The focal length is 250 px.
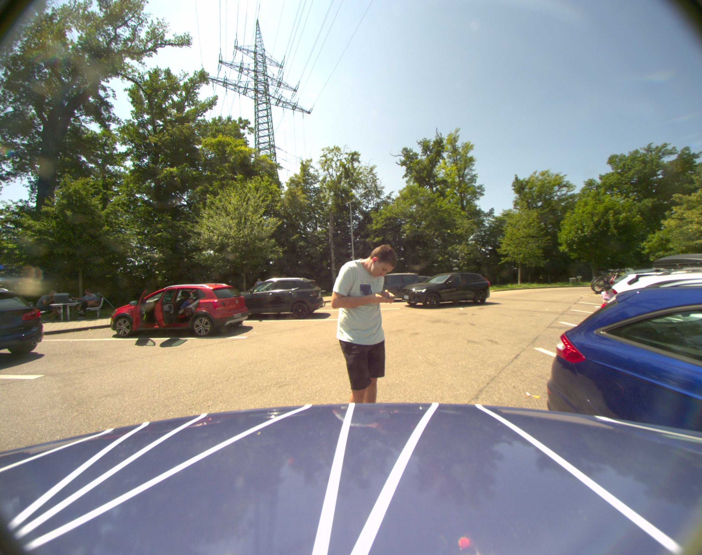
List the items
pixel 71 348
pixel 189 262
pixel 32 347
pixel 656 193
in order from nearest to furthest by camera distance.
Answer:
pixel 32 347
pixel 71 348
pixel 189 262
pixel 656 193

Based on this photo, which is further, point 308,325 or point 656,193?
point 656,193

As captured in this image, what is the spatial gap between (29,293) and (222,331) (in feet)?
67.4

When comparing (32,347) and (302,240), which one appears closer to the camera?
(32,347)

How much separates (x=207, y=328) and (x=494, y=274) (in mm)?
36320

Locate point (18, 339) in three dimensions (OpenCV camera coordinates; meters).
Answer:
(-7.03, 1.24, 5.19)

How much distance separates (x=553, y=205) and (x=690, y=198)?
85.6ft

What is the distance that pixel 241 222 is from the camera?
16.5 m

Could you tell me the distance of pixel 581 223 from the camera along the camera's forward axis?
82.1 feet

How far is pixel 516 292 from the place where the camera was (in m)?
19.8

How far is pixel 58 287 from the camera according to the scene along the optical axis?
1635cm

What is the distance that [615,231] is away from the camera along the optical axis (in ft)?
75.5

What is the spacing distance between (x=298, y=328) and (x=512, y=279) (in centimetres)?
3837

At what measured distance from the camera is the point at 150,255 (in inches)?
843

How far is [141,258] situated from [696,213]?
35500 millimetres

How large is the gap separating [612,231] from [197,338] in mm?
33503

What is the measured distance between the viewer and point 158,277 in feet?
65.5

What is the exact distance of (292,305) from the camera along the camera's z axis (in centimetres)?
950

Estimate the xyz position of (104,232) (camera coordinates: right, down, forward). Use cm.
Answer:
(-1223, -234, 1218)

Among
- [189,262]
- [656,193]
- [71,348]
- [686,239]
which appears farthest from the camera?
[656,193]

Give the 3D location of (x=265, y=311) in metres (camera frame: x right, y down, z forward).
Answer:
(-3.38, 1.21, 9.56)

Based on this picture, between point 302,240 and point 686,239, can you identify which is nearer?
point 686,239

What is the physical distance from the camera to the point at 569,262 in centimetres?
3818
